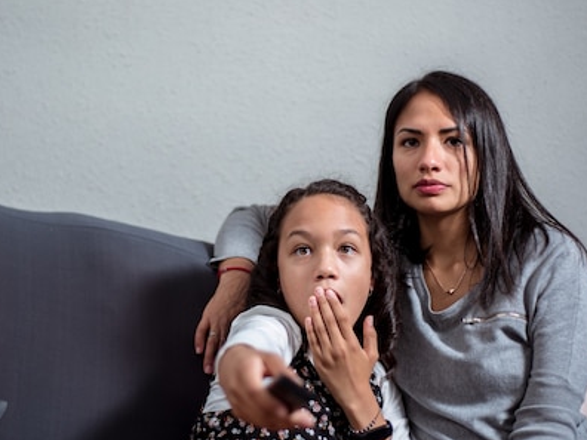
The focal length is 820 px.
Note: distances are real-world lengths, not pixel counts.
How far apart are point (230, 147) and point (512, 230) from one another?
719 millimetres

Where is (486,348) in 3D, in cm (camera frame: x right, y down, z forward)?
(29, 20, 125)

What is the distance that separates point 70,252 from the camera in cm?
139

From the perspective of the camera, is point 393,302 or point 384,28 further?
point 384,28

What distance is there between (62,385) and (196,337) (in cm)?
23

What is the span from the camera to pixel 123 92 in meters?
1.76

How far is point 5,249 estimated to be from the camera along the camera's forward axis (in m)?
1.36

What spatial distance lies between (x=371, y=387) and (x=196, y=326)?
1.04 ft

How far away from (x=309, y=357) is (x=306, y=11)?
92 cm

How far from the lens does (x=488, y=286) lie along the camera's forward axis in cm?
128

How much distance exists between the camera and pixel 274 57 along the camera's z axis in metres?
1.85

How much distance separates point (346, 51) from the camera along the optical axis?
1893mm

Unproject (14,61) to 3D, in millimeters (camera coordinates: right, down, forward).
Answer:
(-589, -335, 1701)

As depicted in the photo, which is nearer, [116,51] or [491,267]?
[491,267]

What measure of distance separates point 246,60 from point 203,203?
1.10 ft

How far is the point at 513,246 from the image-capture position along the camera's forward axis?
1313 mm

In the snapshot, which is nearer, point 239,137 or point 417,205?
point 417,205

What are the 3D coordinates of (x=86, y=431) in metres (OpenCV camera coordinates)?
(-0.33, 0.34, 1.28)

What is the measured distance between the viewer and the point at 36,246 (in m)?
1.38

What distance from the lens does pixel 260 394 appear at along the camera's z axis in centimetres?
82

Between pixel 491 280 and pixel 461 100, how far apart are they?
29 cm
